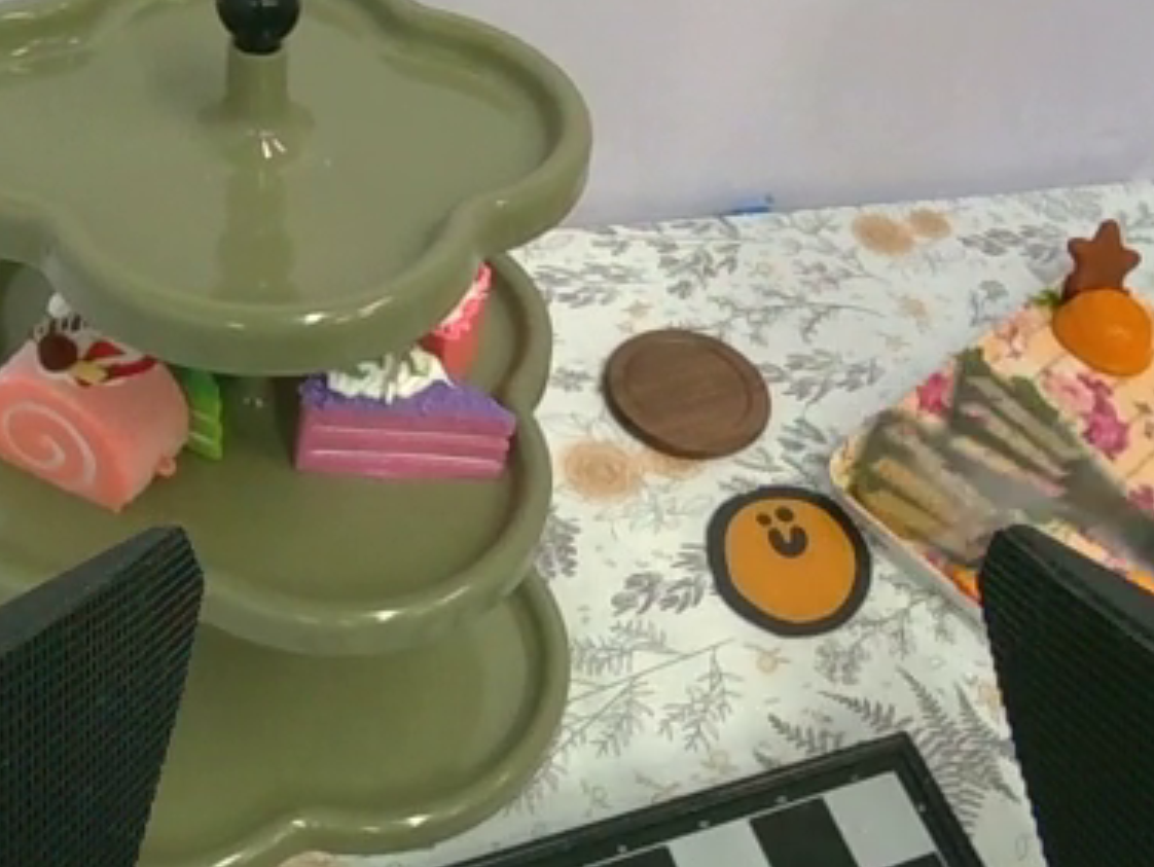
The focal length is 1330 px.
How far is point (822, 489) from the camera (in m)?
0.683
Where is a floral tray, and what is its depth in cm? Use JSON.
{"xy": [930, 470], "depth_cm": 70.0}
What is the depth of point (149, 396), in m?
0.415
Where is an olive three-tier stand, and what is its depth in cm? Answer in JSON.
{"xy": [229, 146], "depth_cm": 39.0}
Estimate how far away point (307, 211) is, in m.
0.373
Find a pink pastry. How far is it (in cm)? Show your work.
Location: (84, 408)
Endpoints: (4, 367), (173, 463)
Apparent span = sqrt((173 - 4)**2 + (463 - 367)**2) = 194 px
True span ~ 5.8 cm
Distance from the camera = focal length * true span / apparent span = 1330 * 5.8 / 194 = 39.8 cm
